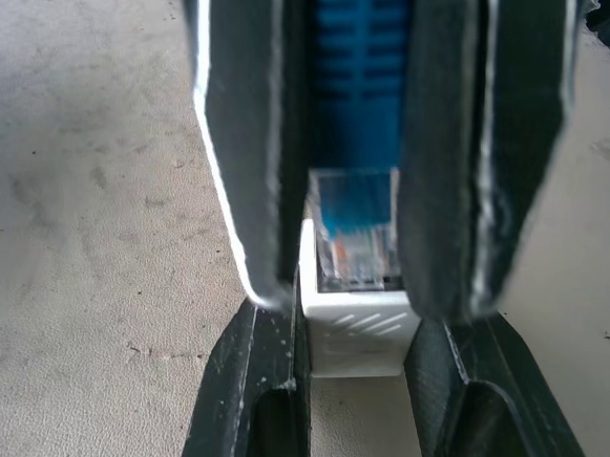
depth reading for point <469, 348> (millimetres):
64
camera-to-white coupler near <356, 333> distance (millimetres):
77
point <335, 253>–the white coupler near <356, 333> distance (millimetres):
20
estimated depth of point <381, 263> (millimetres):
65
